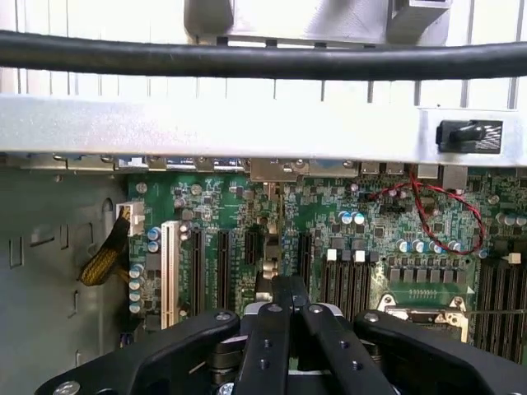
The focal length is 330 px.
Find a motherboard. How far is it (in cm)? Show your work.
Location: (231, 232)
Endpoints: (130, 265), (521, 265)
Size in the image = 521 - 130 = 391 px
Actual size ≈ 30.0 cm
Distance = focal length × actual size / size in the image = 330 × 30.0 / 391 = 25.3 cm
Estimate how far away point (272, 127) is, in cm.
9.3
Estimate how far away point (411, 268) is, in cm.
24.9
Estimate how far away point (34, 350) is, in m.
0.161
